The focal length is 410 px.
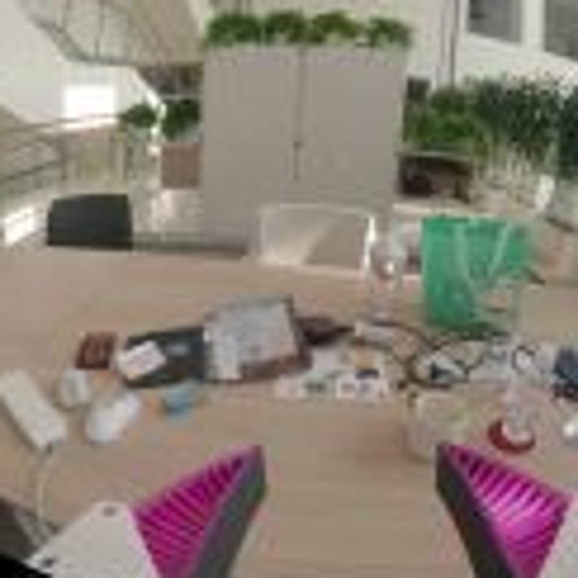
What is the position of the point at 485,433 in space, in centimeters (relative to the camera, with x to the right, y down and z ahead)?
(32.4, 24.7, 61.2)

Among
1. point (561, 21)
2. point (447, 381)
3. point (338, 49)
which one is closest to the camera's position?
point (447, 381)

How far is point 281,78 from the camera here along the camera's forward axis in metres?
2.83

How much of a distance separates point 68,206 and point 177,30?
236.49 inches

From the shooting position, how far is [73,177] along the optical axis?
4.61 metres

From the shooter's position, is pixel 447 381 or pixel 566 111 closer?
pixel 447 381

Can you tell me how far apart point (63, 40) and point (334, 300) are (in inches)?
219.45

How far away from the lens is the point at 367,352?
0.85 meters

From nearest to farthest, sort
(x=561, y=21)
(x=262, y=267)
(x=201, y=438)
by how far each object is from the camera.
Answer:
(x=201, y=438) < (x=262, y=267) < (x=561, y=21)

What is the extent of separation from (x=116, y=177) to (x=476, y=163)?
4.39m

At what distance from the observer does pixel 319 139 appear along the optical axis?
9.859 feet

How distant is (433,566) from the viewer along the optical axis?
397mm

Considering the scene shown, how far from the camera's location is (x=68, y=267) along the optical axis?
4.089 ft

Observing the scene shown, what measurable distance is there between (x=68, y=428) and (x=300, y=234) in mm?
960

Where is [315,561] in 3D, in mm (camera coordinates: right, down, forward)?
(18, 328, 421)

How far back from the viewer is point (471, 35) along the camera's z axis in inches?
252.91

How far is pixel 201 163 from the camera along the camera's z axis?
3.14m

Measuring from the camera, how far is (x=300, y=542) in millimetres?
447

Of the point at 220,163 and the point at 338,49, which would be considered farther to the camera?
the point at 220,163

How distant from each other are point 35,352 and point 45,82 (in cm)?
382.7

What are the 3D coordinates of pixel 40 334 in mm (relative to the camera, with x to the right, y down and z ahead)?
(-616, 105, 870)

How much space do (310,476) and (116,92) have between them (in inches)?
219.26
